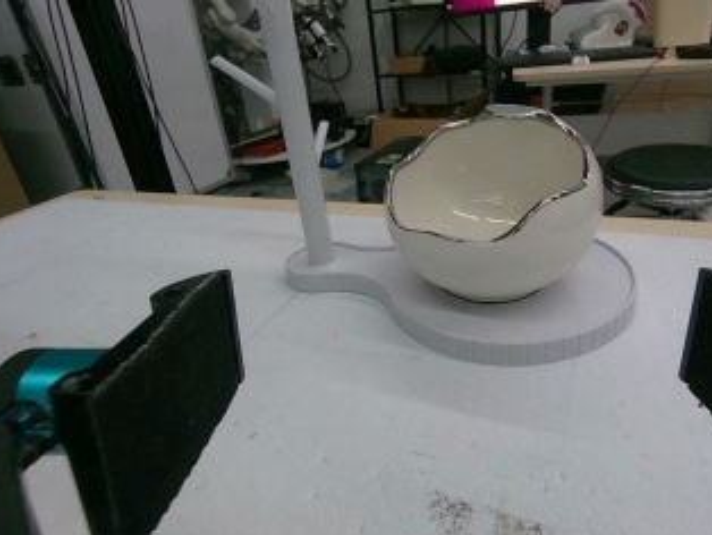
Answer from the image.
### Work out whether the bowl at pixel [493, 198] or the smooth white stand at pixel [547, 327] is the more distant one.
the bowl

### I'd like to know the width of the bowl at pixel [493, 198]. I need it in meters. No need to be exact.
0.13 meters

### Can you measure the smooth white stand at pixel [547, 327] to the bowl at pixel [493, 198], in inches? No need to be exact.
4 inches

